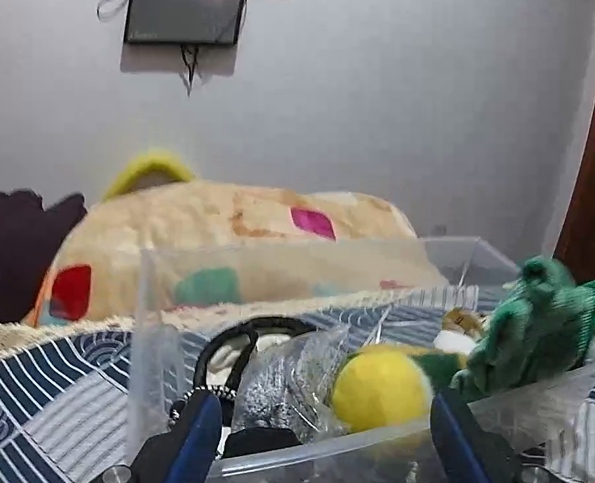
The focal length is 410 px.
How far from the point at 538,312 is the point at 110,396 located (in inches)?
9.66

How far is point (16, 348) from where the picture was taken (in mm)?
252

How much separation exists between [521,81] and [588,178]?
686 mm

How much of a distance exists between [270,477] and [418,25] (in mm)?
1721

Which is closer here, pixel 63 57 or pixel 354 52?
pixel 63 57

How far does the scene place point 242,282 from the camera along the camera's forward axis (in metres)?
0.271

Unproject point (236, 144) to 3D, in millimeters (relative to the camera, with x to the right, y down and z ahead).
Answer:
(-229, -368, 1480)

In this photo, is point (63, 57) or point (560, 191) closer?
point (63, 57)

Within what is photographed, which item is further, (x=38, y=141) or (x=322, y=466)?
(x=38, y=141)

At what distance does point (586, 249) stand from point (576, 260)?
0.316 feet

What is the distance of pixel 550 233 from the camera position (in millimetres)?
2086

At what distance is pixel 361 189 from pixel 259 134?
495 mm

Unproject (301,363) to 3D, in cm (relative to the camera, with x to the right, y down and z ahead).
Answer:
(0.2, 5.7, 18.4)

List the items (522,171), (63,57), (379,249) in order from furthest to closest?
(522,171)
(63,57)
(379,249)

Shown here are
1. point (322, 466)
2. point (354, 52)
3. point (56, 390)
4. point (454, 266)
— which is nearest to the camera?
point (322, 466)

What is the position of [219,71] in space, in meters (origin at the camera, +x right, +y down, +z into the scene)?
(-0.287, -0.620, 1.356)

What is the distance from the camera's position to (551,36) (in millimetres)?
1583

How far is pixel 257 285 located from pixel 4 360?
20.2cm

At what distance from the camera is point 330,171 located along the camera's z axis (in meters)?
1.620

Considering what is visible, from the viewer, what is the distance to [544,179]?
192.8 cm

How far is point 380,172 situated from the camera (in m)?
1.679

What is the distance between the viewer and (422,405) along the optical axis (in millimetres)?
151

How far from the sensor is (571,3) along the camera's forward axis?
1523 millimetres
